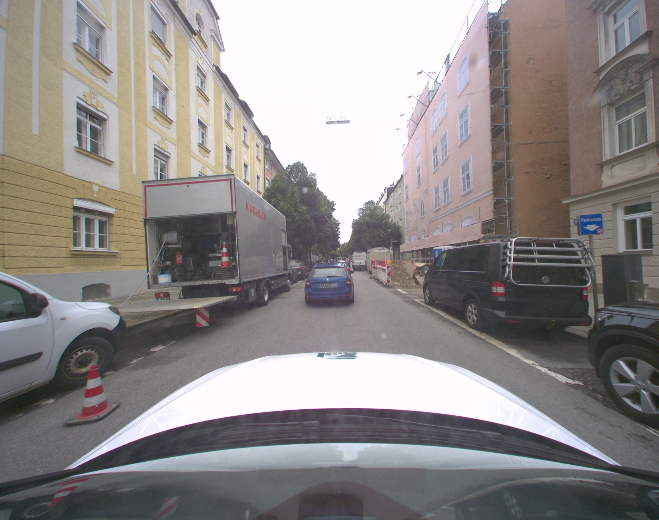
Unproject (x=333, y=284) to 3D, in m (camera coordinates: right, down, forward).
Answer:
(-0.02, 0.83, 7.98)

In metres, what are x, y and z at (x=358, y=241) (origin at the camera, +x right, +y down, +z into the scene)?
(3.90, -2.82, 40.21)

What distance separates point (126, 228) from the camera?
36.4 ft

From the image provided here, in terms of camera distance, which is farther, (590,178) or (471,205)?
(471,205)

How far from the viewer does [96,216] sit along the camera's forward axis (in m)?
9.98

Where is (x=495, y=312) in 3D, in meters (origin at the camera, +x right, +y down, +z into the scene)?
(3.14, 1.03, 4.79)

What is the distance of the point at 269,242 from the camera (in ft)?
30.6

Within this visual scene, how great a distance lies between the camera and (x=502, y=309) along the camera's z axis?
473 centimetres

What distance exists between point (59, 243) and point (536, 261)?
1380cm

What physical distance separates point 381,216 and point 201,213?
35.8 meters

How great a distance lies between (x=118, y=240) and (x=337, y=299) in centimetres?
1011

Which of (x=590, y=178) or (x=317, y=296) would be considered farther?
(x=590, y=178)

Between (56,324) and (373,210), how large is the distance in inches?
1549

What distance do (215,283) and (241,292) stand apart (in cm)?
81

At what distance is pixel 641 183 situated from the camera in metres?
7.87

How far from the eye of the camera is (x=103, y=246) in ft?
34.6

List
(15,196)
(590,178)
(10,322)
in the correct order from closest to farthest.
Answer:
(10,322)
(15,196)
(590,178)

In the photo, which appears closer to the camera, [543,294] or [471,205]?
[543,294]

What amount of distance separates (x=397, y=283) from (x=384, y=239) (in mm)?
25772

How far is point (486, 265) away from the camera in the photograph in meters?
5.19

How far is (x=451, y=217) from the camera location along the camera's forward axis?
1867cm

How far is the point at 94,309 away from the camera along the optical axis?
342cm

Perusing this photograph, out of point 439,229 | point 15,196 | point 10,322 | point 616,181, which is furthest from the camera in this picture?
point 439,229
